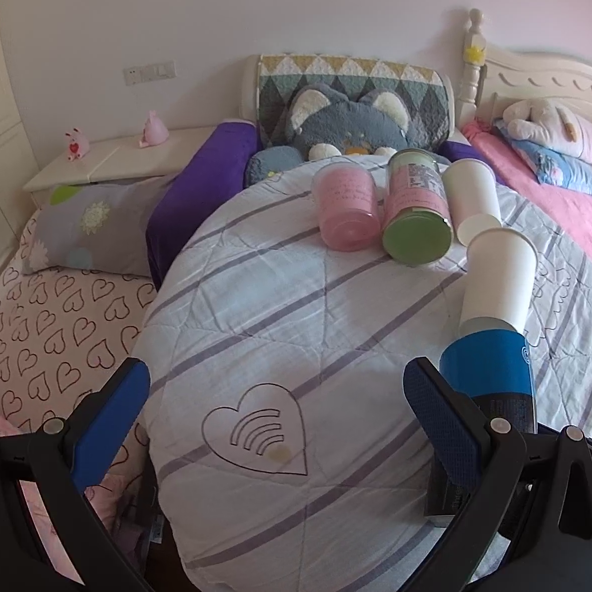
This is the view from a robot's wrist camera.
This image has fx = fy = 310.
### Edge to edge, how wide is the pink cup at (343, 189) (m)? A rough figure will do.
0.06 m

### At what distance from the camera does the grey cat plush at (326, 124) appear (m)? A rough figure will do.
0.82 m

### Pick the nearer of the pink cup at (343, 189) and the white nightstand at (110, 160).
the pink cup

